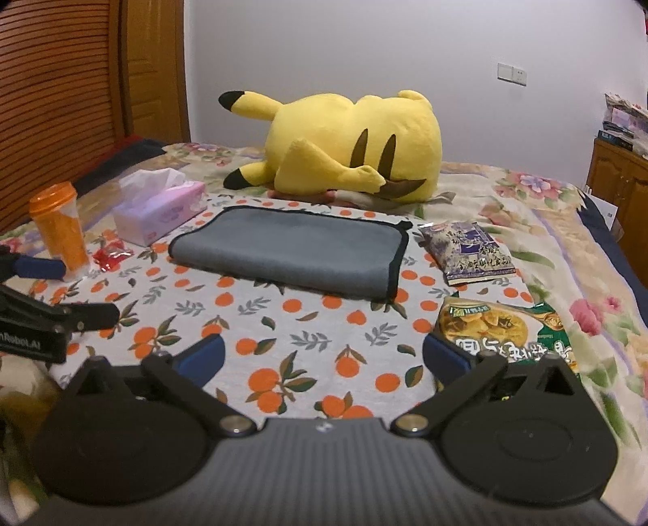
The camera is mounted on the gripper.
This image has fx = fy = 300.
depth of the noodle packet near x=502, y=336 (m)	0.220
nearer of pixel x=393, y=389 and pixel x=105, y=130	pixel x=393, y=389
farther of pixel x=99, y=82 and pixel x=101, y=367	pixel x=99, y=82
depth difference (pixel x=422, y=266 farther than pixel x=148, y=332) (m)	0.116
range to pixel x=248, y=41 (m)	1.360
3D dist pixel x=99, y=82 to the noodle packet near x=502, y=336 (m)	1.159
